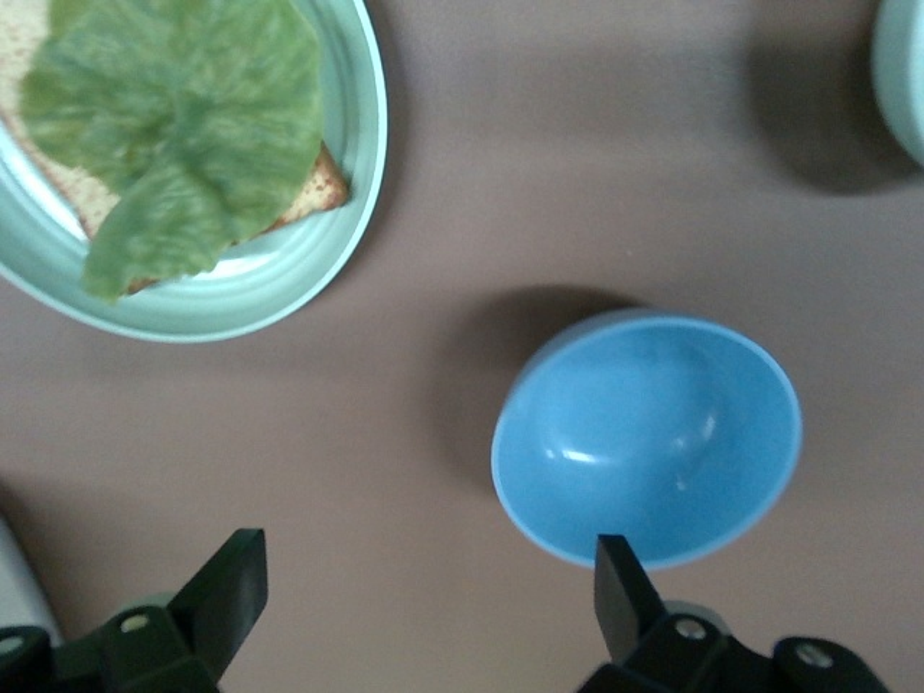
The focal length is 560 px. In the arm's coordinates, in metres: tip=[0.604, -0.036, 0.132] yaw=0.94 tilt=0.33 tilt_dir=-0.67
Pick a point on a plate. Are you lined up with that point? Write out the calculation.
Plate: at (270, 275)
Where the gripper would land: (449, 365)
Gap right in the image: about -0.081 m
Gap up in the image: about 0.052 m
Image right, in the arm's axes = (cos(yaw), sin(yaw)) = (cos(0.94), sin(0.94)) = (0.590, 0.808)
Image up, in the arm's axes = (-sin(yaw), cos(yaw)) = (-0.808, 0.590)
Move = gap right * image right + gap up * image up = -0.081 * (0.590, 0.808) + 0.052 * (-0.808, 0.590) = (-0.090, -0.035) m
Goal = tip + move = (0.604, -0.036) + (-0.090, -0.035) = (0.514, -0.071) m
Distance to move = sqrt((-0.090)^2 + (-0.035)^2) = 0.097 m
Lined up (within 0.02 m)? 0.097 >= 0.02, so no
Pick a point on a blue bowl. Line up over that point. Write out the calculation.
Blue bowl: at (650, 426)
Where the gripper would land: (449, 365)
Gap right in the image: about 0.105 m
Gap up in the image: about -0.031 m
Image right, in the arm's axes = (cos(yaw), sin(yaw)) = (cos(0.94), sin(0.94)) = (0.590, 0.808)
Image up, in the arm's axes = (-sin(yaw), cos(yaw)) = (-0.808, 0.590)
Move = gap right * image right + gap up * image up = 0.105 * (0.590, 0.808) + (-0.031) * (-0.808, 0.590) = (0.087, 0.067) m
Goal = tip + move = (0.604, -0.036) + (0.087, 0.067) = (0.691, 0.031) m
Distance to move = sqrt(0.087^2 + 0.067^2) = 0.110 m
Lined up before the move (within 0.02 m)? 0.110 >= 0.02, so no
